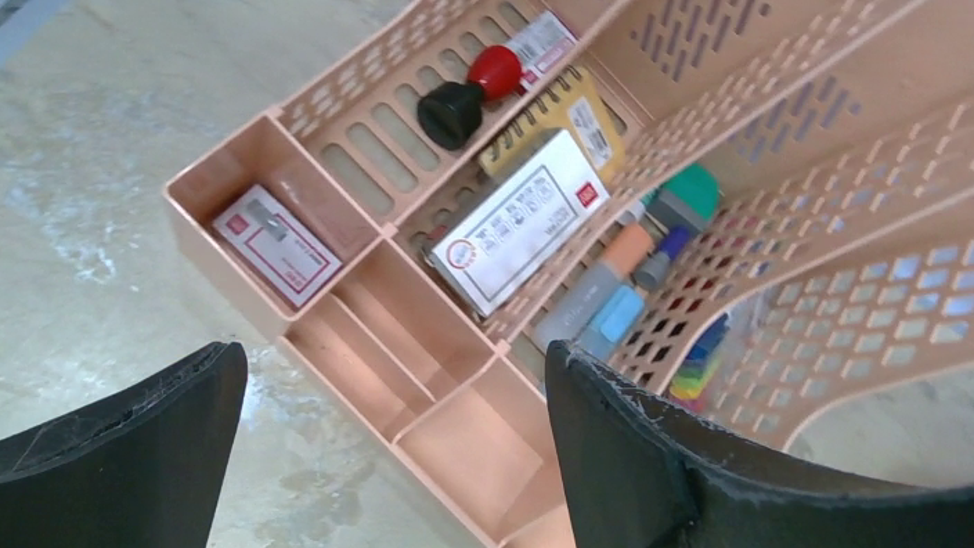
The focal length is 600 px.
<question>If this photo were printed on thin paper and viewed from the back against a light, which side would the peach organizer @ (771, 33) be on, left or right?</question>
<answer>Left.</answer>
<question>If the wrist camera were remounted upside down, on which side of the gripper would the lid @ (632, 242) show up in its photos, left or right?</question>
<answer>Left.</answer>
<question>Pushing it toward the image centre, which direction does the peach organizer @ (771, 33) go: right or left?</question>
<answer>Left.</answer>
